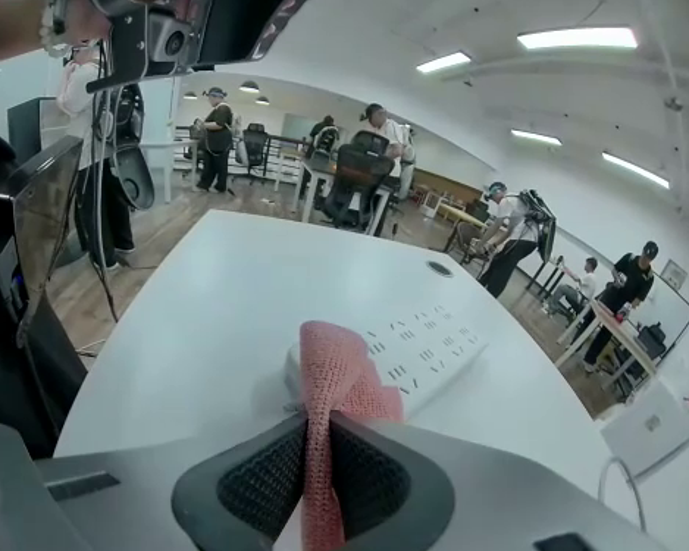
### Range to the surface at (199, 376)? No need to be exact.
14 centimeters

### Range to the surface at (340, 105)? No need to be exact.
435 centimeters

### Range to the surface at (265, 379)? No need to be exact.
16 centimeters

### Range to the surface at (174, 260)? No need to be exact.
24 centimeters

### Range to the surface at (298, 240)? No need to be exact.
39 centimeters

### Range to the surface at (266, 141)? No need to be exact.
388 centimeters

